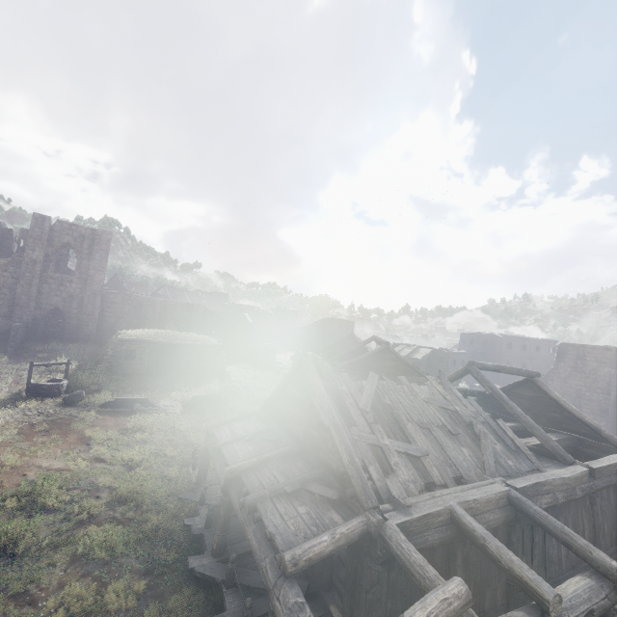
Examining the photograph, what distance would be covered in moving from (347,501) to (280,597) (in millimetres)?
2586

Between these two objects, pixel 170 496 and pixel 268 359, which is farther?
pixel 268 359

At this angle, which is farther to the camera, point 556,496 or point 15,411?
point 15,411

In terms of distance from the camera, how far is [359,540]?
734cm

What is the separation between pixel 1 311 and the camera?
26.0m

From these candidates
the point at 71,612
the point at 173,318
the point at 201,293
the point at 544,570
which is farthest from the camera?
the point at 201,293

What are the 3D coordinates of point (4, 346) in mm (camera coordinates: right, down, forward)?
(-24248, 3036, 24594)

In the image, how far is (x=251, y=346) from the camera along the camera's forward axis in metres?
46.2

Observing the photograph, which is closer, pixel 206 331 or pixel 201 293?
pixel 206 331

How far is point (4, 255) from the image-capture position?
33312 millimetres

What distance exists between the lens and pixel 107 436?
53.6ft

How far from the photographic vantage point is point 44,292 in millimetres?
27547

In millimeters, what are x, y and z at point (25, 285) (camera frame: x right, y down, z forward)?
(-24391, -1953, 26594)

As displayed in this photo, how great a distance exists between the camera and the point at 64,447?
14.7 m

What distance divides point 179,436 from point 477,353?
44.1 m

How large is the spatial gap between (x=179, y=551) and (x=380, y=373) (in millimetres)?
18970

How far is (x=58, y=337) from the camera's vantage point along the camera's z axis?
28484mm

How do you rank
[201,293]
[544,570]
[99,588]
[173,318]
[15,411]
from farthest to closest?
[201,293], [173,318], [15,411], [544,570], [99,588]

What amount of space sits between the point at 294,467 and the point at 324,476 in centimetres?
125

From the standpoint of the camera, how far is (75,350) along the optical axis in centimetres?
2611

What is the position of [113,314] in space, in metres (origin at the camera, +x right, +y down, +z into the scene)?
(-19.40, 0.62, 30.66)

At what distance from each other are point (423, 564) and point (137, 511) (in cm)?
1064

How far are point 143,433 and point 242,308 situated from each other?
44109 mm
